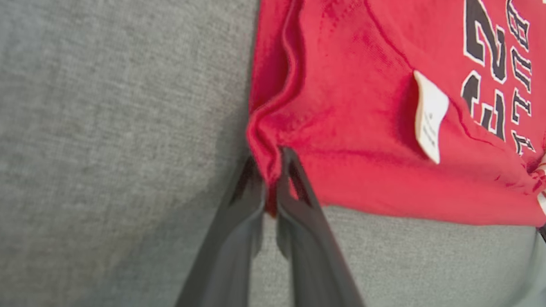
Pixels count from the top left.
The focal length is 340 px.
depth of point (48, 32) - 64 mm
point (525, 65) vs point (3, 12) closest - Point (3, 12)
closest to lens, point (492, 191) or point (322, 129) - Point (322, 129)
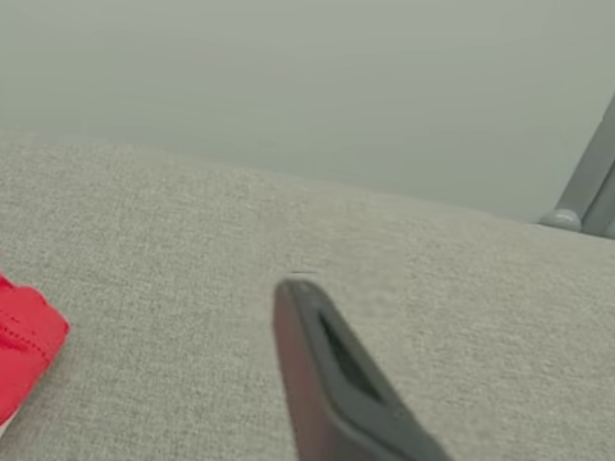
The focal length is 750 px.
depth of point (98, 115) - 702 mm
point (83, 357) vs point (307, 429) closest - Point (307, 429)
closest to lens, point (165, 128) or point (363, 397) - Point (363, 397)
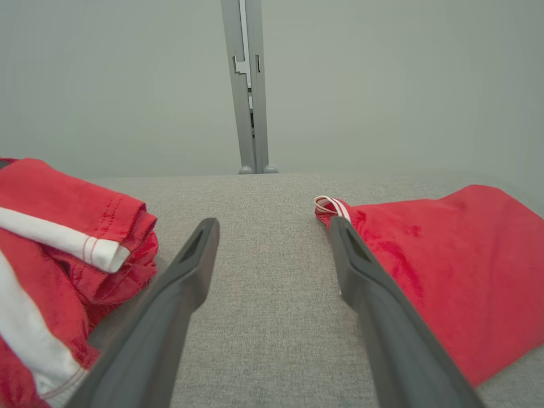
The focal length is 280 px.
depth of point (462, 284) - 182 mm
